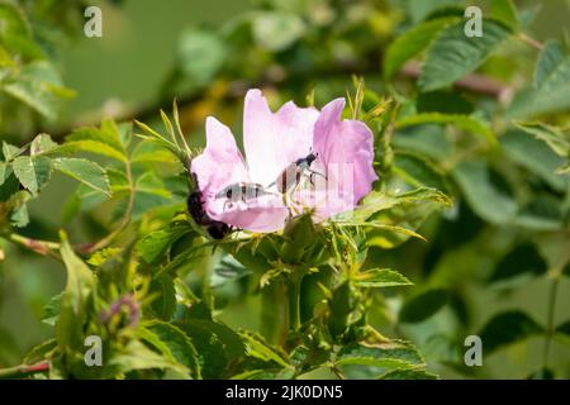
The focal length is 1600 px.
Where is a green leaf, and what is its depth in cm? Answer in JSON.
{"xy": [74, 299], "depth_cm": 36.2}
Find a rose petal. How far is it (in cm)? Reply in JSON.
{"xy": [343, 157], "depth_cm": 38.5}
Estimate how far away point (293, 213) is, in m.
0.38
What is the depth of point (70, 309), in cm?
36.3
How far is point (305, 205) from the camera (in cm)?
37.8
